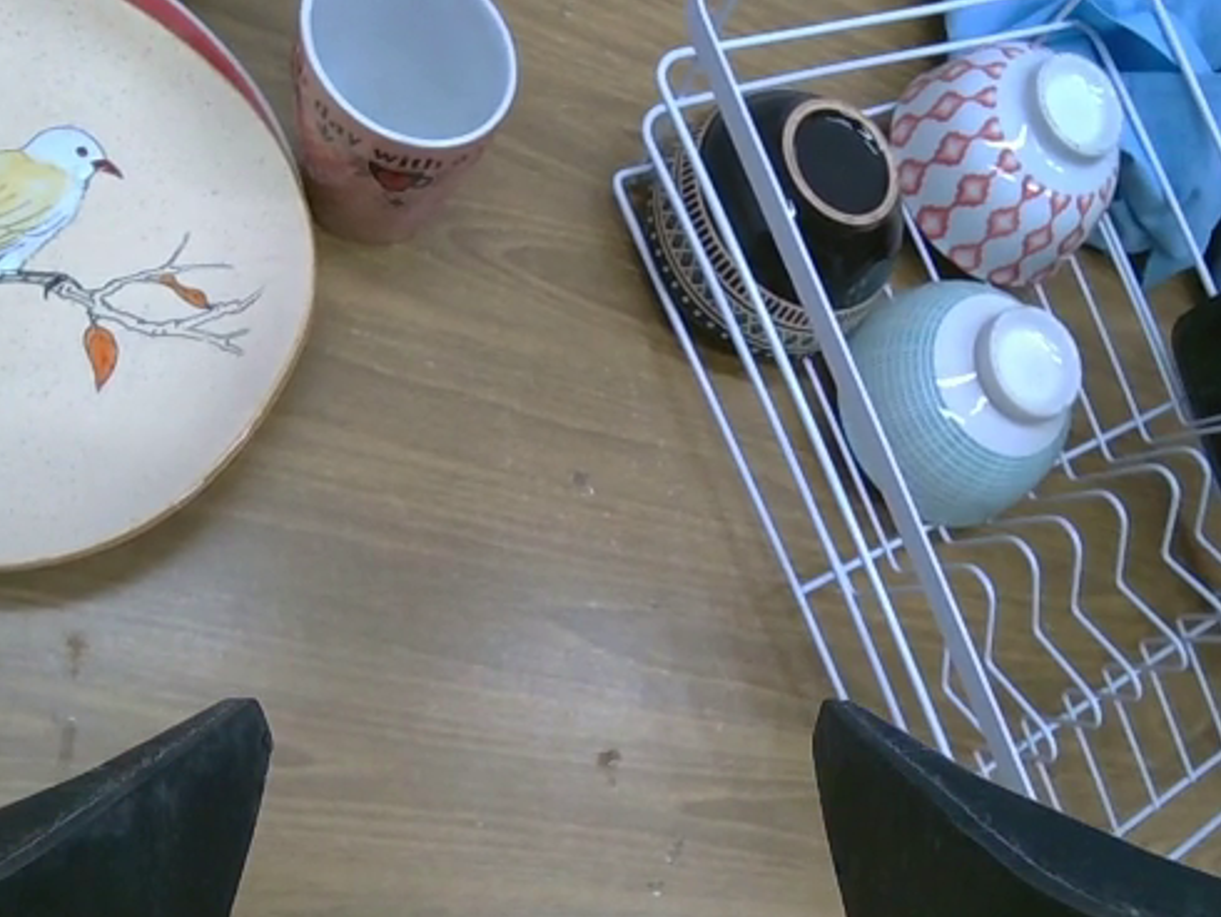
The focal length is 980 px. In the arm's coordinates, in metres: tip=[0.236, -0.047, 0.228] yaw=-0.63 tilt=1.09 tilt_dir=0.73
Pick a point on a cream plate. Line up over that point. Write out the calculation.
Cream plate: pixel (33, 345)
Where the gripper would land: (331, 752)
Offset right in the image ~ -0.103 m
Offset up in the image ~ 0.126 m
Image right, in the arm's axes = (cos(yaw), sin(yaw)) = (cos(-0.63), sin(-0.63)) = (0.808, -0.589)
Image up, in the arm's axes = (-sin(yaw), cos(yaw)) = (0.589, 0.808)
Move = offset right * image right + offset up * image up = -0.103 * (0.808, -0.589) + 0.126 * (0.589, 0.808) = (-0.009, 0.162) m
New position = tip + move = (0.236, -0.047) + (-0.009, 0.162) = (0.227, 0.115) m
Distance to move = sqrt((-0.009)**2 + 0.162**2) = 0.162 m
Lined up already (within 0.02 m)? 0.162 >= 0.02, so no
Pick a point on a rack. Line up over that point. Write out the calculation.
Rack: pixel (1090, 649)
Where the gripper would land: (331, 752)
Offset right in the image ~ 0.376 m
Offset up in the image ~ 0.055 m
Image right, in the arm's axes = (cos(yaw), sin(yaw)) = (cos(-0.63), sin(-0.63)) = (0.808, -0.589)
Image up, in the arm's axes = (-sin(yaw), cos(yaw)) = (0.589, 0.808)
Move = offset right * image right + offset up * image up = 0.376 * (0.808, -0.589) + 0.055 * (0.589, 0.808) = (0.336, -0.177) m
New position = tip + move = (0.236, -0.047) + (0.336, -0.177) = (0.572, -0.224) m
Distance to move = sqrt(0.336**2 + (-0.177)**2) = 0.380 m
Lined up already (within 0.02 m)? 0.380 >= 0.02, so no
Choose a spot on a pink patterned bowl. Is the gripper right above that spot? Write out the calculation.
Pink patterned bowl: pixel (1002, 133)
Where the gripper would land: (331, 752)
Offset right in the image ~ 0.269 m
Offset up in the image ~ 0.271 m
Image right, in the arm's axes = (cos(yaw), sin(yaw)) = (cos(-0.63), sin(-0.63)) = (0.808, -0.589)
Image up, in the arm's axes = (-sin(yaw), cos(yaw)) = (0.589, 0.808)
Move = offset right * image right + offset up * image up = 0.269 * (0.808, -0.589) + 0.271 * (0.589, 0.808) = (0.377, 0.061) m
New position = tip + move = (0.236, -0.047) + (0.377, 0.061) = (0.613, 0.014) m
Distance to move = sqrt(0.377**2 + 0.061**2) = 0.382 m
Lined up (within 0.02 m)? 0.382 >= 0.02, so no
